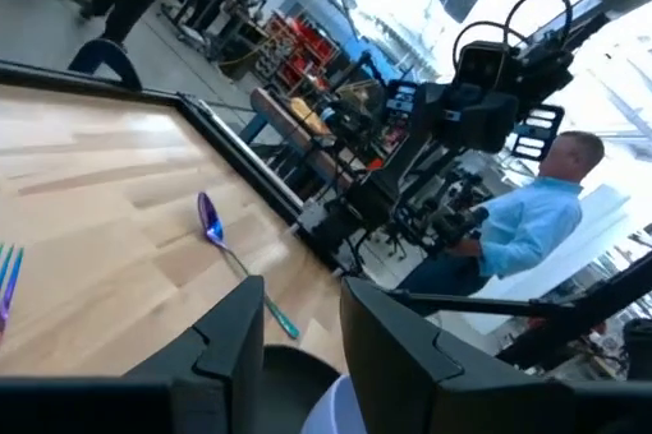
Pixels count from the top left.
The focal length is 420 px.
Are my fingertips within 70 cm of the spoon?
Yes

